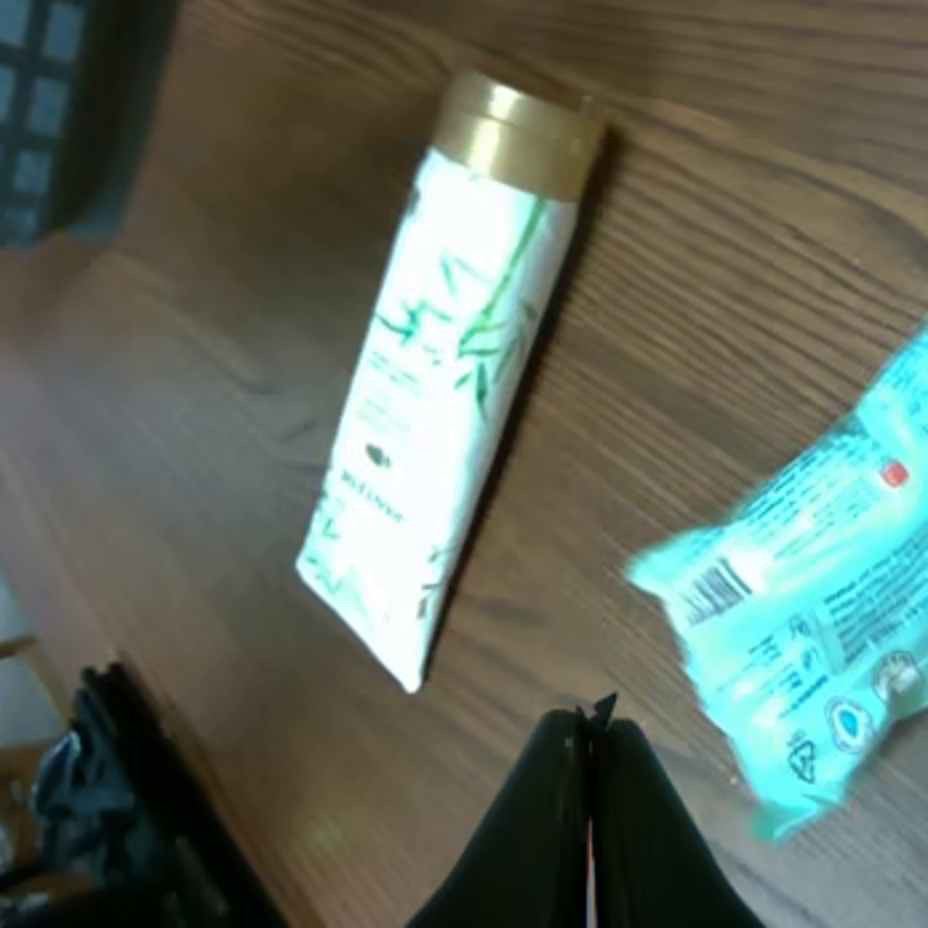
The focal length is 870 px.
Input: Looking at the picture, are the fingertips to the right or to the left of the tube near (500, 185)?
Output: right
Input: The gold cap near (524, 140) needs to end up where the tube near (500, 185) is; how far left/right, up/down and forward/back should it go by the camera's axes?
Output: left: 0.7 centimeters, down: 1.2 centimeters and forward: 0.4 centimeters
